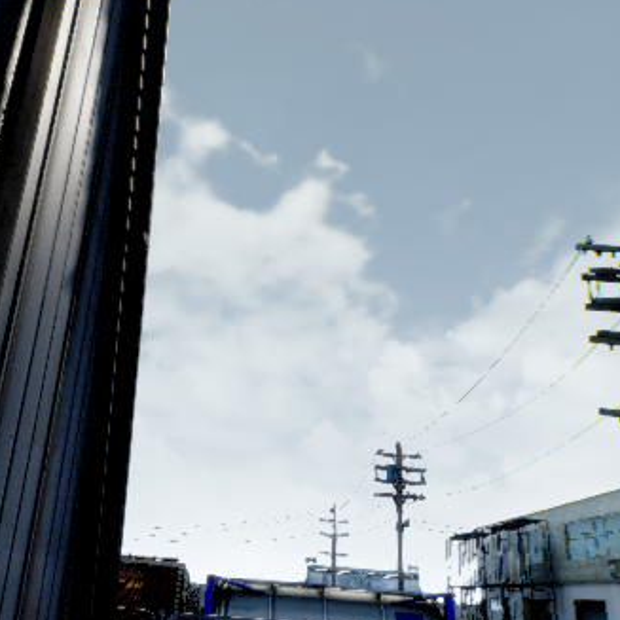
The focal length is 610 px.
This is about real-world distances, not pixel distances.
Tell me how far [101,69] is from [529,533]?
48.6m

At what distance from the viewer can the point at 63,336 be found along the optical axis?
17.8 feet

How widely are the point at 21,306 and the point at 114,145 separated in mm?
3350

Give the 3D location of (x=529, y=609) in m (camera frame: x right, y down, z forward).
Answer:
(15.53, 21.66, 43.45)

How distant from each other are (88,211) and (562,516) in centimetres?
4369

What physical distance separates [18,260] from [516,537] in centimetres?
4450

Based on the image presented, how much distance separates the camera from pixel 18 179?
12.6 feet

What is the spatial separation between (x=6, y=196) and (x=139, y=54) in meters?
5.06

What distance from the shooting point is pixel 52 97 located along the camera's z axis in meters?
4.96

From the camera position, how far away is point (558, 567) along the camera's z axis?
4186 cm

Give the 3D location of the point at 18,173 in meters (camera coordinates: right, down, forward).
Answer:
(-1.89, -0.86, 3.82)

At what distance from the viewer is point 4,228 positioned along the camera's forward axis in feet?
11.9

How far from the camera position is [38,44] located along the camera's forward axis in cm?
415

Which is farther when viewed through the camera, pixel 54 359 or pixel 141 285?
pixel 141 285

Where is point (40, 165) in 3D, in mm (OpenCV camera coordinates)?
(-2145, -1118, 4731)

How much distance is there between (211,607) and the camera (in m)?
15.7

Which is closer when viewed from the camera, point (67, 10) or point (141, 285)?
point (67, 10)

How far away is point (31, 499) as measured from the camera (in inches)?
184

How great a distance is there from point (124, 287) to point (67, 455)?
95.7 inches

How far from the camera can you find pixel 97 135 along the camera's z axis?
21.0 ft
